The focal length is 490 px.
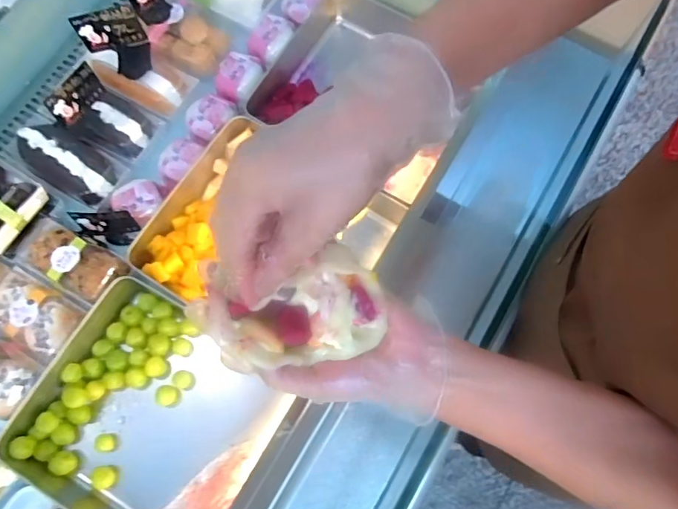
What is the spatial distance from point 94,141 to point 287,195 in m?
0.671

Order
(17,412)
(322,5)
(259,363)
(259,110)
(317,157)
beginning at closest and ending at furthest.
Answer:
(317,157) < (259,363) < (17,412) < (259,110) < (322,5)

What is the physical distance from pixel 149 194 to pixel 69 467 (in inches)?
16.24

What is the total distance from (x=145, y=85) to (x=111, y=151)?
128 millimetres

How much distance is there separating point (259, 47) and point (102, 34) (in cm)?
24.1

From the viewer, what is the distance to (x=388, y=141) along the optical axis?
24.9 cm

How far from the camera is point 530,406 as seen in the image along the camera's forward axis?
0.310 m

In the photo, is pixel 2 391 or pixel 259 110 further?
pixel 259 110

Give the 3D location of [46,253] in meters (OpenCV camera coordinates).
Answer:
(-0.432, 0.002, 0.741)

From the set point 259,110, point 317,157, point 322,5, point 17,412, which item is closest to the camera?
point 317,157

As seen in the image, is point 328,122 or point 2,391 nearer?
point 328,122

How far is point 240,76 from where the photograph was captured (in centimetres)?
84.5

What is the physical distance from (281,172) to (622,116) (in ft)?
1.700

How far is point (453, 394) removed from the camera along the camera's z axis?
1.052ft

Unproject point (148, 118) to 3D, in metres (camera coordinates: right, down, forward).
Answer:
(-0.316, -0.223, 0.843)

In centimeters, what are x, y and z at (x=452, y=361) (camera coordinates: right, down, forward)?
(7.7, 7.3, 32.4)

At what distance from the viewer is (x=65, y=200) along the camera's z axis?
0.789 meters

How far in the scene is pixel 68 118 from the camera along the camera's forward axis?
29.33 inches

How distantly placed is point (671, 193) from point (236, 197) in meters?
0.229

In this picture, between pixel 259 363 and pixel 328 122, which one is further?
pixel 259 363

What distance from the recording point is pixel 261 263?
0.950 feet

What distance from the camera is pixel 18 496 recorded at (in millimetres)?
667

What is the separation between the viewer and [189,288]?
728mm
